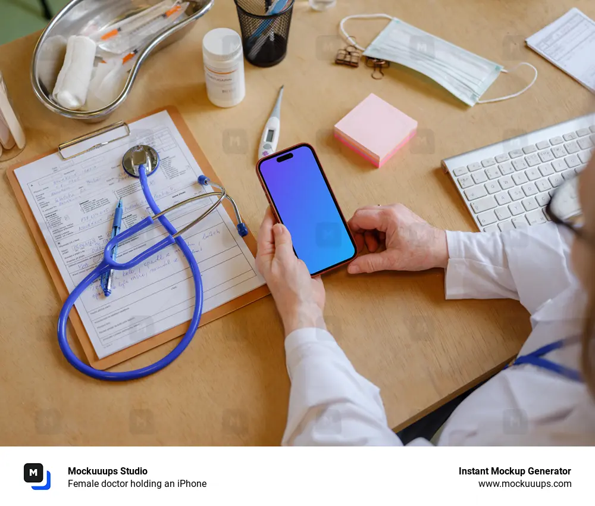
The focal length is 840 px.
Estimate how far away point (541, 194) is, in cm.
114.0
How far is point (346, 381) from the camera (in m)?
1.00
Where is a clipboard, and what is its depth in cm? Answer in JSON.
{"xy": [61, 283], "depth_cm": 107.3}
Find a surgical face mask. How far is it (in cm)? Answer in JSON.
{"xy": [434, 59], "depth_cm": 124.8}
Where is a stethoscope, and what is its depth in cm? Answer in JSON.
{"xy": [143, 169], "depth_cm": 113.6}
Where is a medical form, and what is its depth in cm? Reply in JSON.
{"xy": [163, 273], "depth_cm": 107.9}
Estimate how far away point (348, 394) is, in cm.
98.6
